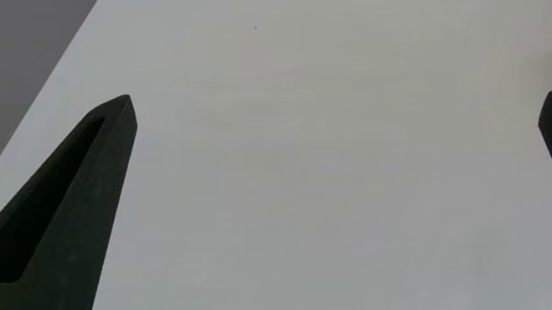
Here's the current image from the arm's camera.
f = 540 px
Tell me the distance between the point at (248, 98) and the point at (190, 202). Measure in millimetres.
Close to 113mm.
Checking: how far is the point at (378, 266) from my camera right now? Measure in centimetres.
32.2cm or so.
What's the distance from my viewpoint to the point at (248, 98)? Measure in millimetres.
Its depth is about 444mm.
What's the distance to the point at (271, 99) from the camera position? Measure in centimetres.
I'd say 44.0cm.
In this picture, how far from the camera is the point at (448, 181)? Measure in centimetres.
I'd say 36.6cm.
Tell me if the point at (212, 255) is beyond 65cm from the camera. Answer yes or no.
no
